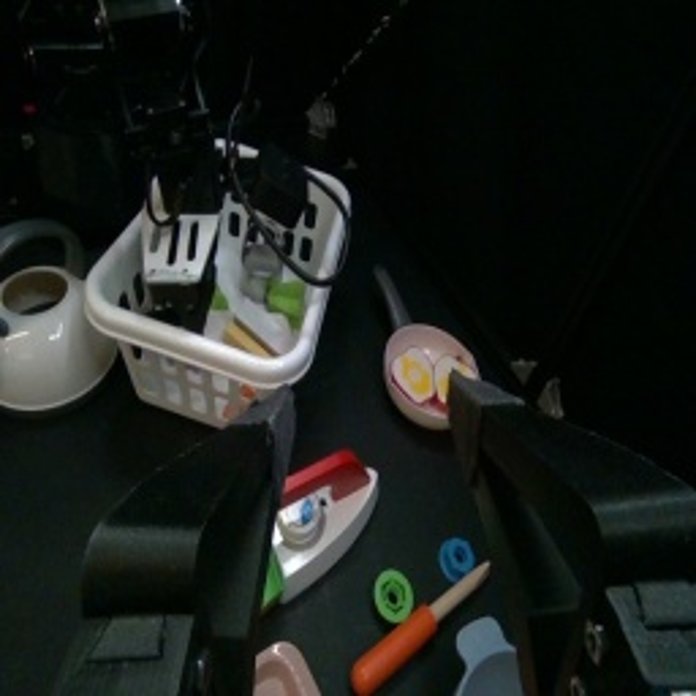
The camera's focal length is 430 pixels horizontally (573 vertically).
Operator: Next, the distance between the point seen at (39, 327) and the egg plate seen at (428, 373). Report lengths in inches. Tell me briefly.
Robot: Roughly 15.8 inches in a straight line.
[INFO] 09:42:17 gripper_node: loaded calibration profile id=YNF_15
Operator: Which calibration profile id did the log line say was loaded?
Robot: YNF_15
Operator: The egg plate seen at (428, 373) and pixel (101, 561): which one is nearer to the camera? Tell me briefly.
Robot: Pixel (101, 561), it seems.
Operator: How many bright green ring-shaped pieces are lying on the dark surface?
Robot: One
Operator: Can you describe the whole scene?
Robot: Two dark gripper fingers reach over a black surface scattered with toy-like items. A white basket filled with assorted objects stands near a cream kettle, and a small pan, a toy boat and a few colourful pieces lie around. The background is mostly dark, with some equipment at the upper left.
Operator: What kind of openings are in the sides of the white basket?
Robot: The basket's sides have rows of elongated, rounded slots.
